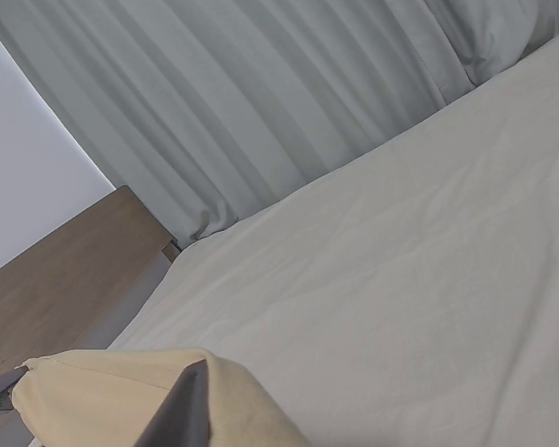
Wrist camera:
What distance is there between the spot at (195, 138) and the spot at (302, 191) (centimeters)? Answer in JSON.
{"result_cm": 52.1}

distance camera the spot at (195, 138)
(in centimeters) Answer in JSON.
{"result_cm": 123.7}

Is the separation between the spot at (302, 191) and the camera under 54 centimeters? Answer in JSON.
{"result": false}

depth of the spot at (135, 47)
(in centimeters) Answer in JSON.
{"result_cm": 106.2}

At what distance from the camera does the spot at (354, 169) appear (centimeters)? Answer in JSON.
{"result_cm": 103.3}

Check whether the distance from the camera to the spot at (197, 84) exceeds 200 centimeters. Answer in JSON.
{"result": false}

Tell me how far into the scene the spot at (31, 125) sits, measured from the camera. (in centimeters) Answer in JSON.
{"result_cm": 111.8}

What is the depth value of the spot at (318, 117) (centimeters)? Answer in JSON.
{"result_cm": 110.6}

